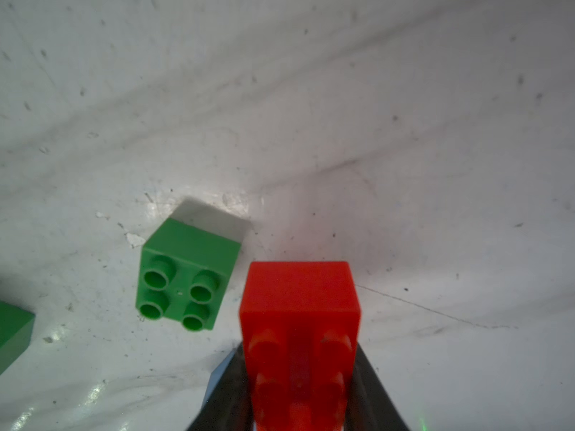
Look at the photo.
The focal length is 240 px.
[INFO] the spot at (398, 137) camera depth: 0.08 m.
[INFO] the spot at (277, 415)/the spot at (534, 324) closer to camera: The spot at (277, 415).
[INFO] camera range to the spot at (564, 55): 0.07 m.
[INFO] estimated depth of the spot at (119, 37): 0.08 m.
[INFO] farther target (the spot at (377, 149), the spot at (88, 328)): The spot at (88, 328).
